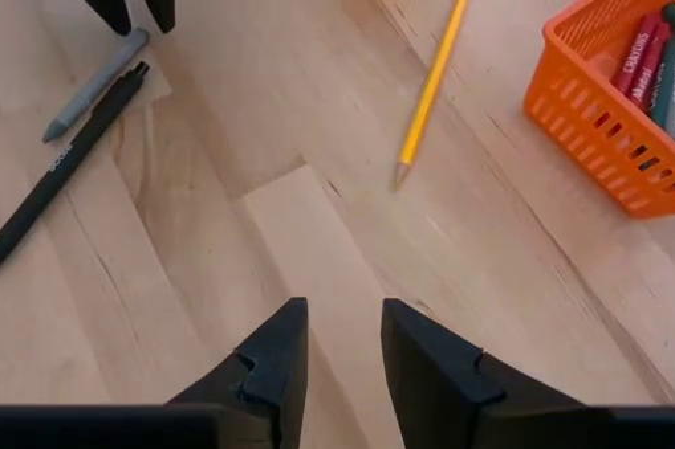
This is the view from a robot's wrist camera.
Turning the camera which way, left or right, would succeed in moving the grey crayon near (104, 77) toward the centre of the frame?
Left.
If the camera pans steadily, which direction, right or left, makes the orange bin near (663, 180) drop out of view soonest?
Left.
